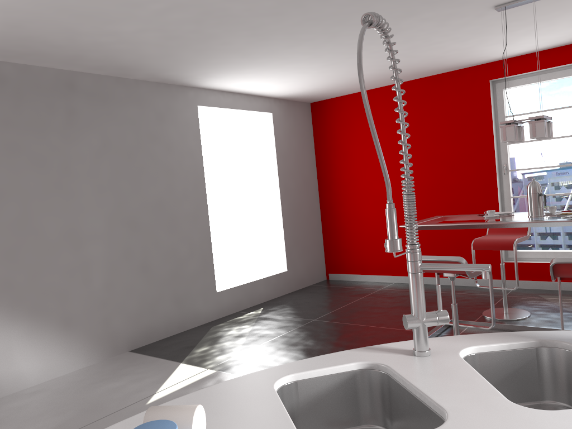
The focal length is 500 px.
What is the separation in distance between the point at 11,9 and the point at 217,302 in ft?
11.7

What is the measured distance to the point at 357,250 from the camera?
6.96m

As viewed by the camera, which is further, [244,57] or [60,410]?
[244,57]

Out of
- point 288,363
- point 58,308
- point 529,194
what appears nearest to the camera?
point 288,363

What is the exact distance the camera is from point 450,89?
5.94 meters

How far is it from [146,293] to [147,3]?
2.80 metres

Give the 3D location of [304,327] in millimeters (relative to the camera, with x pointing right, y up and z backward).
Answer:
(186, -1123, -4917)

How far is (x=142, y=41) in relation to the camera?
3.75 m

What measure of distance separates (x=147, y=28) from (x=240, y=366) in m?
2.65

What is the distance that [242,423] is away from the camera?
3.54ft

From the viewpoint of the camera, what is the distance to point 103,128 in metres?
4.58

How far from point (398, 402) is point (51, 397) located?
10.8 feet

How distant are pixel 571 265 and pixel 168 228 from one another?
12.0ft

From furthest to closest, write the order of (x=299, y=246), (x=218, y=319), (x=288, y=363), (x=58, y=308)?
(x=299, y=246) → (x=218, y=319) → (x=58, y=308) → (x=288, y=363)

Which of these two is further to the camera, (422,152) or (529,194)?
(422,152)

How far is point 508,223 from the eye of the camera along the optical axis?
3.49m

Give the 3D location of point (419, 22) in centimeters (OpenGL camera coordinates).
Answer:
(106, 153, -395)

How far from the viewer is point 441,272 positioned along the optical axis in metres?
3.27

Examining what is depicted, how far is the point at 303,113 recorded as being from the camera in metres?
7.07

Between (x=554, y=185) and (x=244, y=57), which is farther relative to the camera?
(x=554, y=185)

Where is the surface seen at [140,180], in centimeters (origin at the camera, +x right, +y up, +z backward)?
(-143, 33, -487)

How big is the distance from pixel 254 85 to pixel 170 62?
1.45 metres

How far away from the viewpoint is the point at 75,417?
10.8 feet
